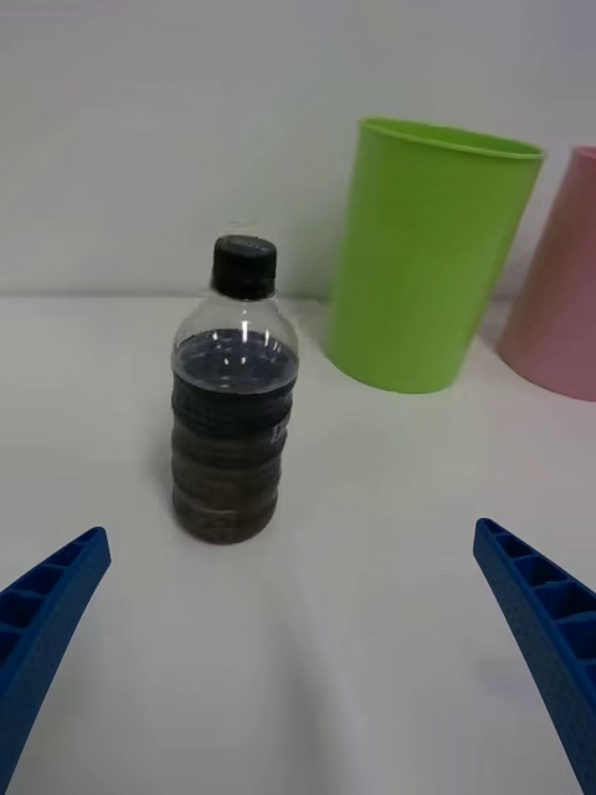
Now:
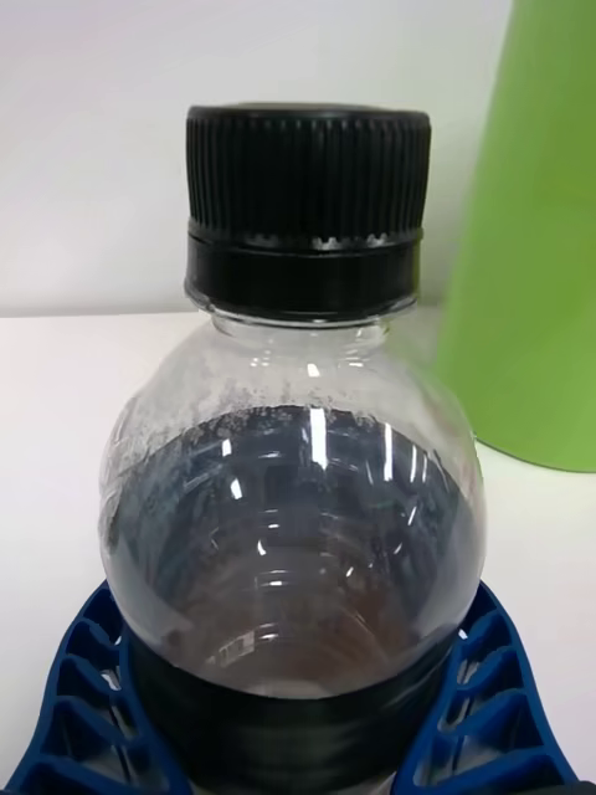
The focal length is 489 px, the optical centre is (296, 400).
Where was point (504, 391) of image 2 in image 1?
[363, 344]
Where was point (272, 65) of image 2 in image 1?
[226, 138]
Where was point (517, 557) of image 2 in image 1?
[362, 428]
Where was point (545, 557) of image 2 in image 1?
[377, 429]
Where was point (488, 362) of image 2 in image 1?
[354, 326]
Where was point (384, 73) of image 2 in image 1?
[298, 147]
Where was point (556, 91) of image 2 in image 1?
[375, 182]
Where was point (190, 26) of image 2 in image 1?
[174, 112]
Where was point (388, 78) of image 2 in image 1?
[301, 150]
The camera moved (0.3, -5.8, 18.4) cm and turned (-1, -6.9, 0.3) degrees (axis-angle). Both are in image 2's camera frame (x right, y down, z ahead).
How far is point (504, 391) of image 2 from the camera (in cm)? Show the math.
Same point in image 1: (363, 344)
Lens distortion: small
Without the rotation = (363, 344) rotated by (1, 6.9, -0.3) degrees = (424, 333)
Shift in x = 424 − 504 = -80 px
Pixels from centre = 424 − 296 = 128 px
Depth = (focal length × move right − pixels from centre × move ahead) / shift = (489 × 0.3 − 128 × 18.4) / (-80) = (146.7 − 2355.2) / (-80) = -2208.5 / (-80) = 27.6 cm
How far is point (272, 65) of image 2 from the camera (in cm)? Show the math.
Same point in image 1: (226, 138)
Lens distortion: small
Without the rotation = (226, 138) rotated by (1, 6.9, -0.3) degrees = (284, 130)
Shift in y = 130 − 65 = 65 px
Pixels from centre = 130 − 400 = -270 px
Depth = (focal length × move down − pixels from centre × move ahead) / shift = (489 × (-5.8) − (-270) × 18.4) / 65 = (-2836.2 − (-4968)) / 65 = 2131.8 / 65 = 32.8 cm
